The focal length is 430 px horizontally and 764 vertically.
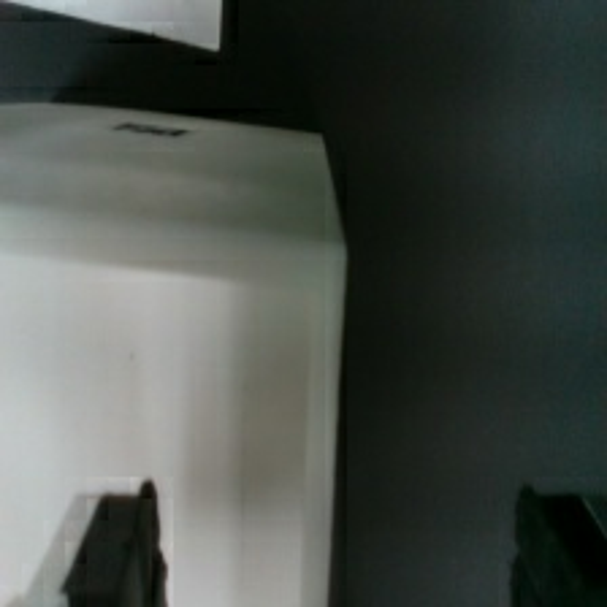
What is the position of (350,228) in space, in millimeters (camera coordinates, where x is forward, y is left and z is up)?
(185, -19, 17)

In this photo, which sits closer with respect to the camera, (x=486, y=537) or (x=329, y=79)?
(x=329, y=79)

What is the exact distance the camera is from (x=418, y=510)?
20.7 cm

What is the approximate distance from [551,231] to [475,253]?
0.107 feet

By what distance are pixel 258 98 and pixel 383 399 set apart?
9.4cm

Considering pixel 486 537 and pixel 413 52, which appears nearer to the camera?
pixel 413 52

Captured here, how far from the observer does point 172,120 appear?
17.8 centimetres

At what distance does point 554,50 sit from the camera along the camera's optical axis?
0.176 m

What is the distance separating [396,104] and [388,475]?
9.6 cm

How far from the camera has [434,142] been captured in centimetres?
18.0

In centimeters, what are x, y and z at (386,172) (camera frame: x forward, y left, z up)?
(18.2, -3.3, 3.0)

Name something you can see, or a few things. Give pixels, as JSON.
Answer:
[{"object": "white housing", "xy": [163, 326]}]

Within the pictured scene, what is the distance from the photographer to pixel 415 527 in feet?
0.684

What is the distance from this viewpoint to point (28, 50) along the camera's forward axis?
0.174m

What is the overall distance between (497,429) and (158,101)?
17.1 cm

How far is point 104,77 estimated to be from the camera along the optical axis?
175mm

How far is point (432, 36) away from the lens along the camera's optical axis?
0.573 feet

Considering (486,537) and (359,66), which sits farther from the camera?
(486,537)
